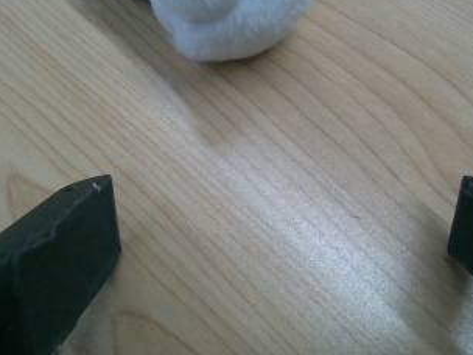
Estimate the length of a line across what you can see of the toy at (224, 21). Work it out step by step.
Real size: about 4.3 cm
Opposite edges: (159, 21), (294, 21)
Size in pixels = 294 - 159 = 135 px
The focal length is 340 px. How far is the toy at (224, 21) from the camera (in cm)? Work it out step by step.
Distance = focal length * real size / size in pixels = 340 * 4.3 / 135 = 10.8 cm
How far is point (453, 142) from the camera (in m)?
0.113
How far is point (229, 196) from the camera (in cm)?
10.5
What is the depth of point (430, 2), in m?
0.144
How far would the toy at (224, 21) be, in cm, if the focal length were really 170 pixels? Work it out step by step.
Distance = focal length * real size / size in pixels = 170 * 4.3 / 135 = 5.4 cm
